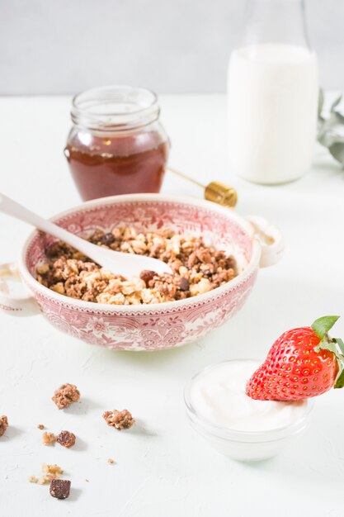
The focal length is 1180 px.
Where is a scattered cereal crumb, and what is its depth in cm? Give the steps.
Location: (119, 419)
Edges: (103, 416), (134, 420)
Size in pixels = sqrt((134 - 103)^2 + (420 - 416)^2) = 31 px
Real size: about 1.8 cm
Distance = focal length * real size / size in pixels = 1180 * 1.8 / 31 = 68.5 cm
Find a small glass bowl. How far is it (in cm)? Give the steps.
Location: (243, 438)
Edges: (187, 415), (289, 442)
Size in pixels = sqrt((289 - 187)^2 + (442 - 415)^2) = 106 px
Real size: about 5.5 cm
Distance = focal length * real size / size in pixels = 1180 * 5.5 / 106 = 61.2 cm
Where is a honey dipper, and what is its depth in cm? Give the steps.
Location: (213, 190)
Edges: (167, 168), (237, 201)
Size in pixels = sqrt((237 - 167)^2 + (201 - 168)^2) = 77 px
Real size: about 5.8 cm
Distance = focal length * real size / size in pixels = 1180 * 5.8 / 77 = 88.9 cm
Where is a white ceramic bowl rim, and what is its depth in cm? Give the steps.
Location: (146, 306)
Edges: (19, 268), (258, 244)
Size in pixels = sqrt((258 - 19)^2 + (268 - 244)^2) = 240 px
Real size: about 14.2 cm
Distance = focal length * real size / size in pixels = 1180 * 14.2 / 240 = 69.8 cm
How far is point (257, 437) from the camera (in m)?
0.605
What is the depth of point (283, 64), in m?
0.886
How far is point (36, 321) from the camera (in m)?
0.759
